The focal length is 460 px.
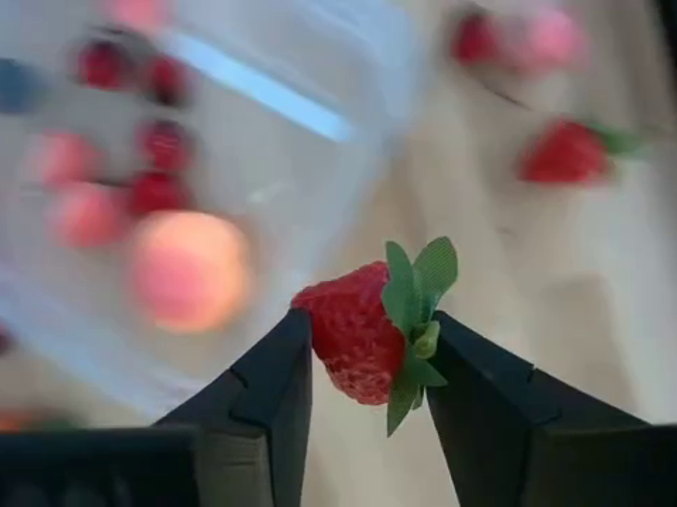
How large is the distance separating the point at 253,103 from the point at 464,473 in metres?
0.189

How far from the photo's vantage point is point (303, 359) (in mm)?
81

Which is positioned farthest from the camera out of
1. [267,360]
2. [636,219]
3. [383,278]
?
[636,219]

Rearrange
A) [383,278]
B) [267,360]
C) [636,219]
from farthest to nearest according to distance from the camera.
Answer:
[636,219] → [383,278] → [267,360]

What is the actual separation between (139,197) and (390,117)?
0.408 ft

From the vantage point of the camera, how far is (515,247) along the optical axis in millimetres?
220

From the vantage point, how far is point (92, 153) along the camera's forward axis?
22.8 cm

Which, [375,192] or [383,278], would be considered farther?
[375,192]

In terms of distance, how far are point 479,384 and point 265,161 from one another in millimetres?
173

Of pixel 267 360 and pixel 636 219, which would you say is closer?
pixel 267 360

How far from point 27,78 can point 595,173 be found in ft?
0.885

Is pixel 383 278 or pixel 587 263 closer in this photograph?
pixel 383 278

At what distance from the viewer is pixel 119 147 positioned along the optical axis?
0.744 ft

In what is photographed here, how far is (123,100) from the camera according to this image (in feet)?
0.736

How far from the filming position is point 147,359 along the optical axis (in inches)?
9.31

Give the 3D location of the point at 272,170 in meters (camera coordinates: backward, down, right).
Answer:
(-0.223, -0.041, -0.032)

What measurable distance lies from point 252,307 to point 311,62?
0.401 ft

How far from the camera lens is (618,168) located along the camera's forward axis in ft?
0.699

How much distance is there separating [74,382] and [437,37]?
0.828 feet

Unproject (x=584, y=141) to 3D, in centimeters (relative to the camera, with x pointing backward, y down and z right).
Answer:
(-18.7, -4.5, 10.0)

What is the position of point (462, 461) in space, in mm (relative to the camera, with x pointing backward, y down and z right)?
(-82, 37, 22)

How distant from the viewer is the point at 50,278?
0.773ft

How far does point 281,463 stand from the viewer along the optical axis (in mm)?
66
